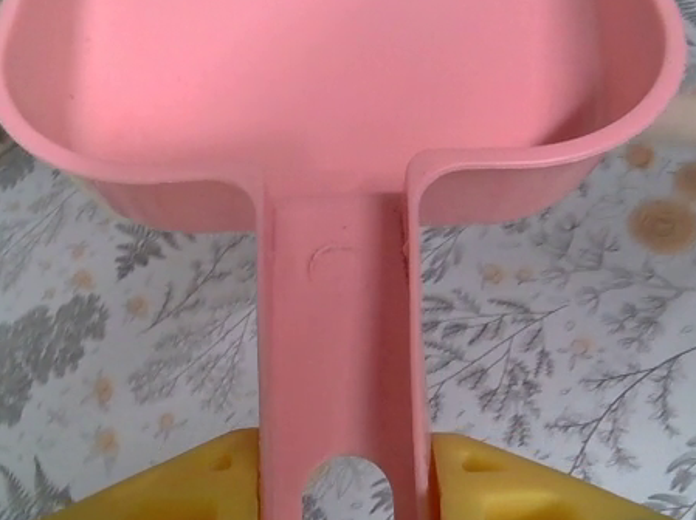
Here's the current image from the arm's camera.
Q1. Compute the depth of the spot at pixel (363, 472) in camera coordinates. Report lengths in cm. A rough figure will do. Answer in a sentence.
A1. It's about 34 cm away.

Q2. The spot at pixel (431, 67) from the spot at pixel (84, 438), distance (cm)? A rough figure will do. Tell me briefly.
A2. About 35 cm, straight-line.

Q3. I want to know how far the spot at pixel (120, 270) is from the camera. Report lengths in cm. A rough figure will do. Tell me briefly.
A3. Depth: 45 cm.

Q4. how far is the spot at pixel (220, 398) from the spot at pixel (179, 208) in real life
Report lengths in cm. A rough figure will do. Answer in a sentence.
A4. They're about 29 cm apart.

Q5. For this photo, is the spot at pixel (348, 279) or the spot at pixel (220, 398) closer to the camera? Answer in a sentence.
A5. The spot at pixel (348, 279) is the nearer one.

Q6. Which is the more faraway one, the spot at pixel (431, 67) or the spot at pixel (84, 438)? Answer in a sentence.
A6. The spot at pixel (84, 438) lies farther out.

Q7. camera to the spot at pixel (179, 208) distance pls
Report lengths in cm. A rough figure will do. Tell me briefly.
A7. 11 cm from the camera.

